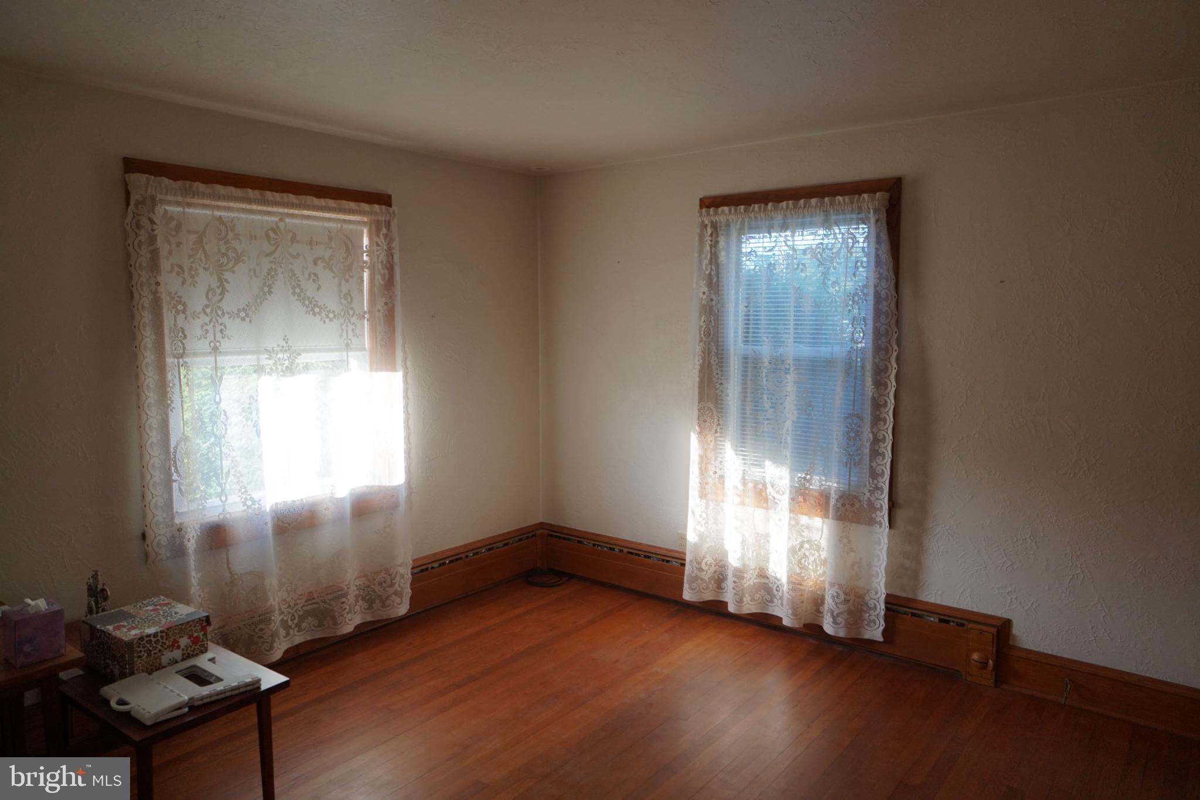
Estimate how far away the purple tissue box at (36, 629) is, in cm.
220.8
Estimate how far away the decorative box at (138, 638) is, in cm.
266.2
